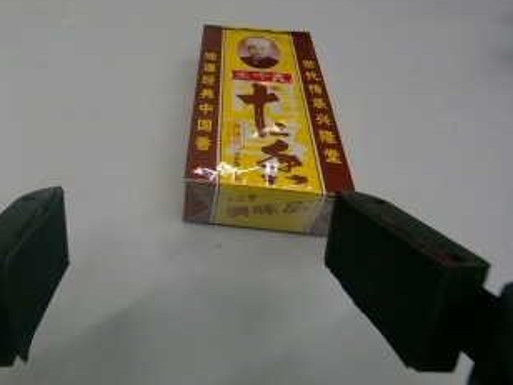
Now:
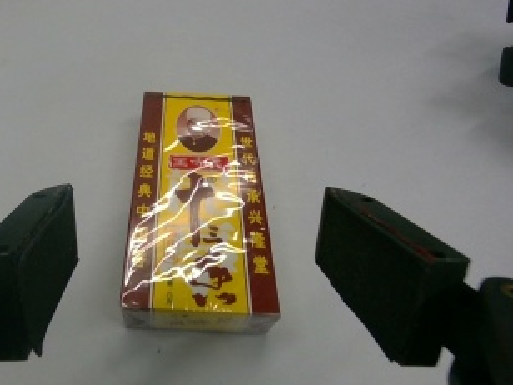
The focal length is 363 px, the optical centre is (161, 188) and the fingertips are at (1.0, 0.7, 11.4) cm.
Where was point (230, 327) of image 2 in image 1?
[298, 220]
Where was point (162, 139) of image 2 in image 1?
[223, 58]
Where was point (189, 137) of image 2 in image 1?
[250, 58]
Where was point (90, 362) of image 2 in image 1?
[146, 250]
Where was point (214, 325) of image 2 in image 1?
[280, 217]
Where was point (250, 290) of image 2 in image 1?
[322, 175]
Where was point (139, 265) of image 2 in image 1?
[203, 148]
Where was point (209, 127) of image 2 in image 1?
[269, 51]
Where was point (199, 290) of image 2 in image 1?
[267, 171]
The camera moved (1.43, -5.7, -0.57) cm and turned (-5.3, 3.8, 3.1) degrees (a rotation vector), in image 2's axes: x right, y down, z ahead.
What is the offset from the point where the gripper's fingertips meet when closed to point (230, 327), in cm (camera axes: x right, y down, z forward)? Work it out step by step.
Match in image 1: (298, 220)
Lens distortion: small
With the camera's turn undone = (298, 220) rotated by (5.3, -3.8, -3.1) degrees = (271, 179)
Shift in y = 179 - 327 = -148 px
Pixels from centre = 179 - 188 = -9 px
Depth = (focal length * move down - pixels from centre * move ahead) / shift = (363 * (-5.7) - (-9) * (-0.57)) / (-148) = (-2069.1 - 5.13) / (-148) = -2074.23 / (-148) = 14.0 cm
Right of the camera = (x - centre x) * depth / focal length = (230 - 161) * 14.0 / 363 = 2.7 cm
Down from the camera = (y - centre y) * depth / focal length = (327 - 188) * 14.0 / 363 = 5.4 cm
From the fingertips = (right, down, depth) - fingertips = (2.7, 5.4, 14.0) - (1.0, 0.7, 11.4) = (1.7, 4.7, 2.6) cm
Between the fingers? no
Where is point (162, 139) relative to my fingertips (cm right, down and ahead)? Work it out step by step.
Match in image 1: (223, 58)
Lens distortion: small
With the camera's turn undone = (223, 58) rotated by (5.3, -3.8, -3.1) degrees = (192, 17)
Shift in y = 17 - 139 = -122 px
Pixels from centre = 17 - 188 = -171 px
Depth = (focal length * move down - pixels from centre * move ahead) / shift = (363 * (-5.7) - (-171) * (-0.57)) / (-122) = (-2069.1 - 97.47) / (-122) = -2166.57 / (-122) = 17.8 cm
Right of the camera = (x - centre x) * depth / focal length = (162 - 161) * 17.8 / 363 = 0.0 cm
Down from the camera = (y - centre y) * depth / focal length = (139 - 188) * 17.8 / 363 = -2.4 cm
From the fingertips = (right, down, depth) - fingertips = (0.0, -2.4, 17.8) - (1.0, 0.7, 11.4) = (-1.0, -3.1, 6.4) cm
Between the fingers? no
